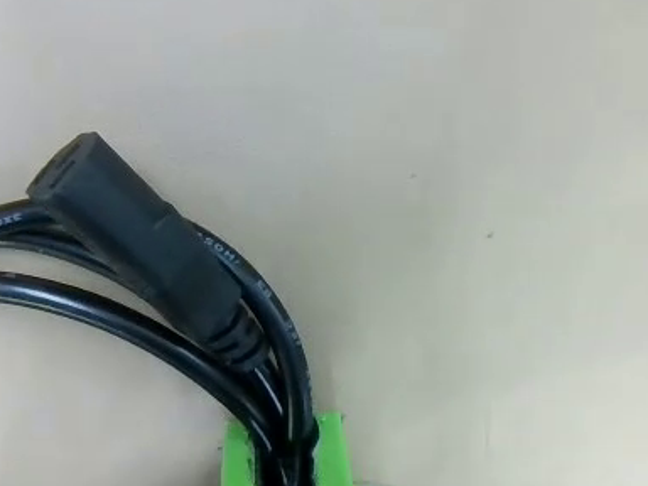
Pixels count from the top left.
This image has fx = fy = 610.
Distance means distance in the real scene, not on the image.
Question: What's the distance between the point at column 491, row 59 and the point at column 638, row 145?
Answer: It's about 4.9 centimetres.

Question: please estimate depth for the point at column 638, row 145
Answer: About 15.0 centimetres.

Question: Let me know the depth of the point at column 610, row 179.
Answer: 15.2 centimetres.

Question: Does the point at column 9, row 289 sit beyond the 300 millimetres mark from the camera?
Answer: no

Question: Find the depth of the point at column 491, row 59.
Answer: The depth is 14.0 centimetres.

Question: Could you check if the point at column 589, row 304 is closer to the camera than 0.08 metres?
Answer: no

